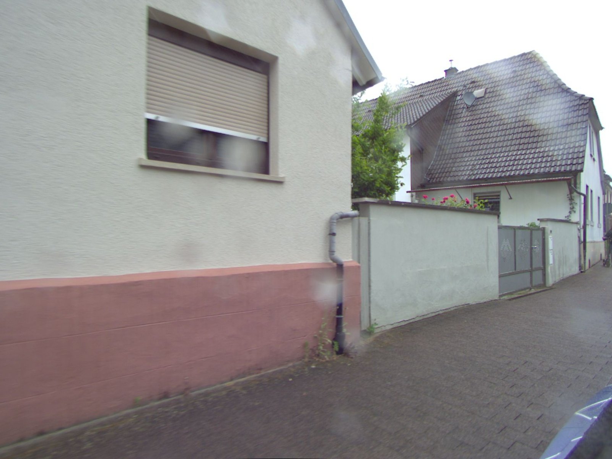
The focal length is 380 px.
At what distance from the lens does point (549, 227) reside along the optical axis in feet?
36.1

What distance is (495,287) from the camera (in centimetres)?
827

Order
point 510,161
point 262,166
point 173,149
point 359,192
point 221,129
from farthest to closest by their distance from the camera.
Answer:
point 510,161
point 359,192
point 262,166
point 221,129
point 173,149

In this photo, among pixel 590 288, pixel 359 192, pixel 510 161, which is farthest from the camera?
pixel 510 161

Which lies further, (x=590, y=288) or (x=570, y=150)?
(x=570, y=150)

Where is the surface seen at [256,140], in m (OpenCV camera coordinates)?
(-0.57, -0.98, 4.31)

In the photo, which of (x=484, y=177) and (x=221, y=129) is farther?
(x=484, y=177)

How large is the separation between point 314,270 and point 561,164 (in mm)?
12897

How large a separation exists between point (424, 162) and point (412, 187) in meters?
1.36

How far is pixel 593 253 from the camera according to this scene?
14733 millimetres

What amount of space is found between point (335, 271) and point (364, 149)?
330cm

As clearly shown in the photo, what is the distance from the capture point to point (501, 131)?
53.8ft

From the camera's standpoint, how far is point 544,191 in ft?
46.5

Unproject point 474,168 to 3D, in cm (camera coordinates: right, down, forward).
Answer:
(672, -238, 1566)

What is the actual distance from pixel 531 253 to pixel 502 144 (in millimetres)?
7361

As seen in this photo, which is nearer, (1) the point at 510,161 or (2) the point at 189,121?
(2) the point at 189,121

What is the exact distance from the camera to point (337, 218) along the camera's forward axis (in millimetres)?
4829

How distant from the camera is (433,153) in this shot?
1757 cm

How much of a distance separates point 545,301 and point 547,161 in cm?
778

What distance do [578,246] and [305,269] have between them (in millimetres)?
12541

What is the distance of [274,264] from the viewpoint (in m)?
4.06

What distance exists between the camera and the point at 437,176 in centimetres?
1632

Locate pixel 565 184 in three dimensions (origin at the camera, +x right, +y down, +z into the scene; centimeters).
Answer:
(898, -149, 1379)
